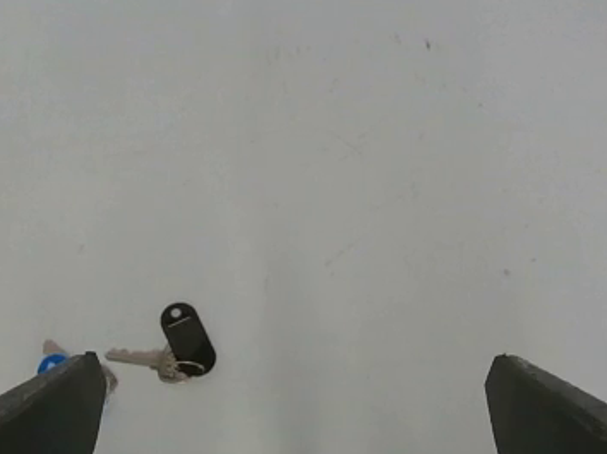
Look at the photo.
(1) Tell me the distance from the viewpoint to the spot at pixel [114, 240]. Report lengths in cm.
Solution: 41.5
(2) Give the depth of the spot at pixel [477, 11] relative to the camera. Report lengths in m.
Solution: 0.488
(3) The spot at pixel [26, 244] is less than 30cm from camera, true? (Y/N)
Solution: N
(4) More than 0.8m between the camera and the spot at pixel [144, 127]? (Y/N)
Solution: N
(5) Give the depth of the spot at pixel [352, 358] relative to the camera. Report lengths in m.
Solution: 0.373
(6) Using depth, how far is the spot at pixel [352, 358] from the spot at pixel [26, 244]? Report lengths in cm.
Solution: 21.4
